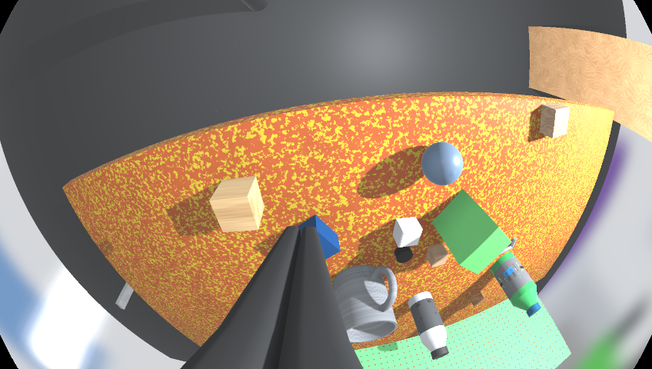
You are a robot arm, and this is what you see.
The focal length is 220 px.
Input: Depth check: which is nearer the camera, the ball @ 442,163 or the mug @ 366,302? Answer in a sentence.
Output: The ball is in front.
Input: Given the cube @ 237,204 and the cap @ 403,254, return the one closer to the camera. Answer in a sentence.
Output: The cube is nearer.
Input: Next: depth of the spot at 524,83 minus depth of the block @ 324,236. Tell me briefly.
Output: 702 mm farther.
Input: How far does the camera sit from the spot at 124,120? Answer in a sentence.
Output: Its depth is about 883 mm.
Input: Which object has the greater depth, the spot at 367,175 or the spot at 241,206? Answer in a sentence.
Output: I'd go with the spot at 367,175.
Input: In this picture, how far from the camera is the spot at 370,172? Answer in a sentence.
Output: It's roughly 222 mm from the lens.
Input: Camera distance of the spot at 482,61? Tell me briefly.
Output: Somewhere near 881 mm.
